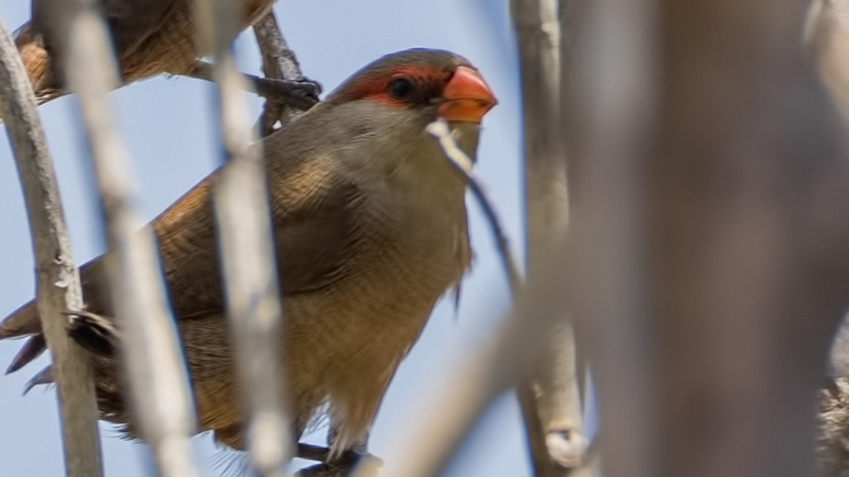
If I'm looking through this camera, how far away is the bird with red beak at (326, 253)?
0.322 m
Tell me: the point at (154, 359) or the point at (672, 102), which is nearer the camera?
the point at (672, 102)
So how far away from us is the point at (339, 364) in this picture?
0.322 m
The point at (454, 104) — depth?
0.337 m
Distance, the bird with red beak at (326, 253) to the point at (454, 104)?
0.030 m
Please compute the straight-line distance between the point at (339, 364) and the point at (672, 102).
0.175 m
